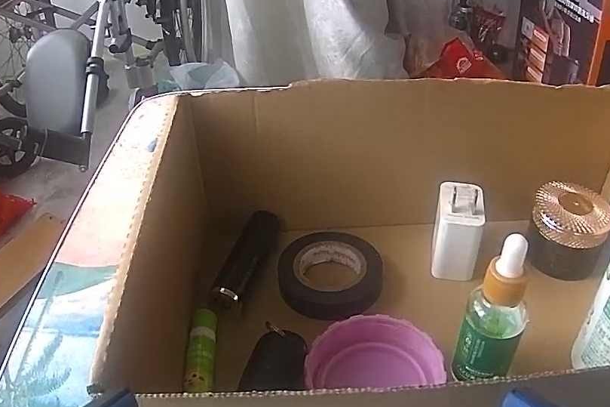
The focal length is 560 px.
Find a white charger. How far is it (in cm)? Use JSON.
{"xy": [458, 229], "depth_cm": 33.6}
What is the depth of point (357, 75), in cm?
132.2
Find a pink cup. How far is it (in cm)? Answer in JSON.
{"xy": [375, 354], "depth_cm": 30.9}
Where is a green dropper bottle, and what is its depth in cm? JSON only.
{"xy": [492, 324], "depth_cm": 26.6}
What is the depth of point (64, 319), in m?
0.344
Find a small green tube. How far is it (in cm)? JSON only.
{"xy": [201, 350], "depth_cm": 30.6}
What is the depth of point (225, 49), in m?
1.379
